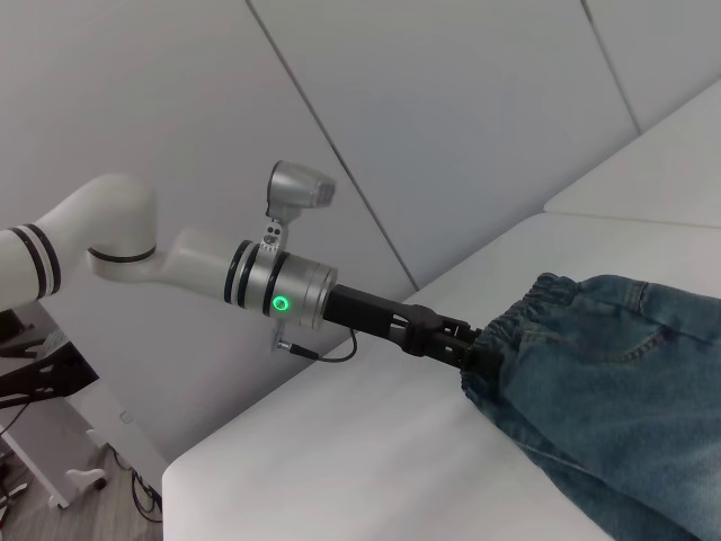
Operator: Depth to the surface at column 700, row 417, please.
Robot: About 42.3 centimeters
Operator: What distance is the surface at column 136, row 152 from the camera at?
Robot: About 78.4 centimeters
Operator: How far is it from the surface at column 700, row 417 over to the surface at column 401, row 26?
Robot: About 59.6 centimeters
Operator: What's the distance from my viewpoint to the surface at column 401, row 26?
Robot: About 84.3 centimeters
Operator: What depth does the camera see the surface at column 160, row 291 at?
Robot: About 83.6 centimeters
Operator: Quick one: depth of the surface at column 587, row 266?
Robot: About 70.7 centimeters
